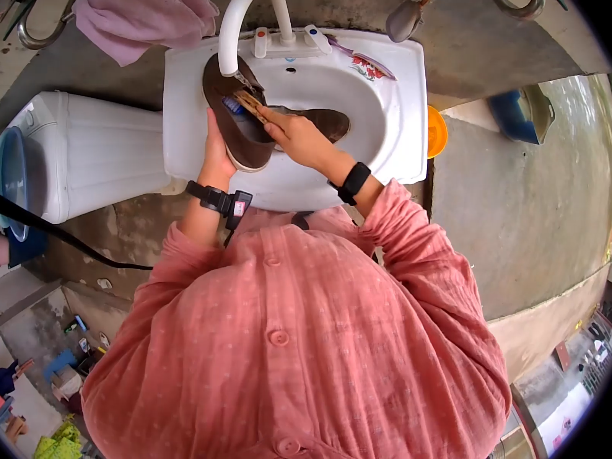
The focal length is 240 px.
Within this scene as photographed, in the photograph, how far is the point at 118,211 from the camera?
1247mm

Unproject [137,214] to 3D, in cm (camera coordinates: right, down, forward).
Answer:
(-111.4, -8.6, 127.2)

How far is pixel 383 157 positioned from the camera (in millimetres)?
469

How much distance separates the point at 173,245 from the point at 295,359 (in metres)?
0.26

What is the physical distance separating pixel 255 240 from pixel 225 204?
0.12 metres

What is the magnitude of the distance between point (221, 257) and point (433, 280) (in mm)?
317

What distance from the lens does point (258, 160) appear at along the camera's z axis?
1.184 feet

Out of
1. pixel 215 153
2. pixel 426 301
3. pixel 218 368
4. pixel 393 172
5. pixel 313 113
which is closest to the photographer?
pixel 218 368

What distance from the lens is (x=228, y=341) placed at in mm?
175

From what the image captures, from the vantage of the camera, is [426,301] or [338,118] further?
[338,118]

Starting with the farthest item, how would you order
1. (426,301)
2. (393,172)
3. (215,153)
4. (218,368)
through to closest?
(393,172)
(215,153)
(426,301)
(218,368)

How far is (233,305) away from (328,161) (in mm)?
227

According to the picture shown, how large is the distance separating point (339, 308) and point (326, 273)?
0.04 m

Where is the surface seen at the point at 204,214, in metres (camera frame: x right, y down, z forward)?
(-0.158, -0.023, 0.344)

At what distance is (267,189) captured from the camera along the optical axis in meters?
0.50

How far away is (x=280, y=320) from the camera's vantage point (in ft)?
0.62

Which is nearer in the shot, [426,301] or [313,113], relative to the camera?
[426,301]

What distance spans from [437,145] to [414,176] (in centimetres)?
75.3

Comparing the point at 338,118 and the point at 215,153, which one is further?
the point at 338,118

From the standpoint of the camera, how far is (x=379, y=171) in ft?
1.57

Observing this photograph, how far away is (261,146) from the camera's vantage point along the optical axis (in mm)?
343

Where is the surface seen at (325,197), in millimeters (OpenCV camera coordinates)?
(45, -72, 520)

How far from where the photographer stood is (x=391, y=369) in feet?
0.49
